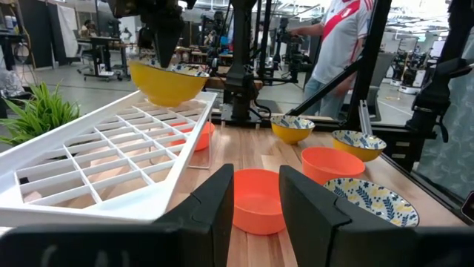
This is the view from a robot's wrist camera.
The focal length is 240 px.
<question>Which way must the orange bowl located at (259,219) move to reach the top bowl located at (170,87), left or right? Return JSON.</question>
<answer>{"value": "left"}</answer>
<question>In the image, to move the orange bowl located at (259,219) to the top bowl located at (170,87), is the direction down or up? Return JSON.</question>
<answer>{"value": "up"}</answer>
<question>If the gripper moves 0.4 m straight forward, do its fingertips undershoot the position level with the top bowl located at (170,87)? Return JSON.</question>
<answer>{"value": false}</answer>
